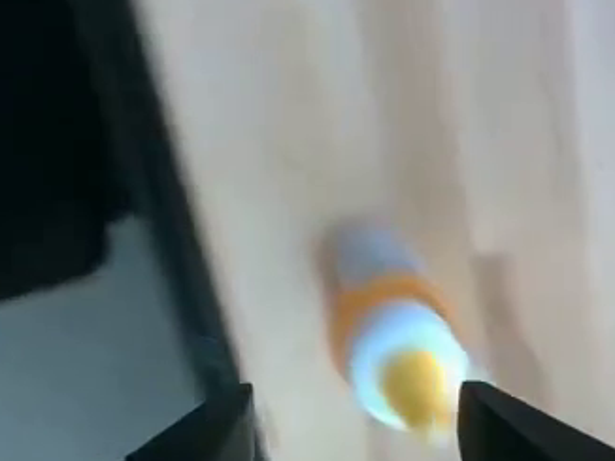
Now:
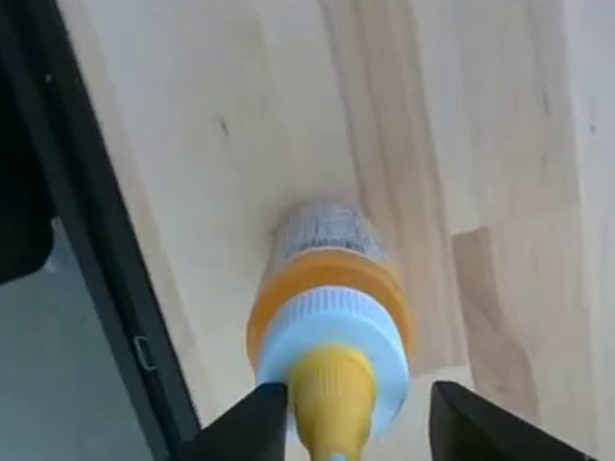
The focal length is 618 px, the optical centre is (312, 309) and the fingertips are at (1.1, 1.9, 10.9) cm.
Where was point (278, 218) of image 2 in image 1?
[328, 235]
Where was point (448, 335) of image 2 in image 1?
[472, 344]
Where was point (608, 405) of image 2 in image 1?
out of view
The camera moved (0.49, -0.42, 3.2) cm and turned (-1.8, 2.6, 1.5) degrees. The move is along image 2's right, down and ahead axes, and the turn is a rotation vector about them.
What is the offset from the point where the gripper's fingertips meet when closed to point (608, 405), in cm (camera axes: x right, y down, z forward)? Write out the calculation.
Same point in image 1: out of view, so can't triangulate
Estimated depth ≈ 22.4 cm
Right of the camera = (x − centre x) × depth / focal length = (608 − 312) × 22.4 / 618 = 10.7 cm
Down from the camera = (y − centre y) × depth / focal length = (405 − 309) × 22.4 / 618 = 3.5 cm
Offset = (right, down, depth) − fingertips = (10.7, 3.5, 22.4) − (1.1, 1.9, 10.9) = (9.6, 1.6, 11.5) cm
Between the fingers? no
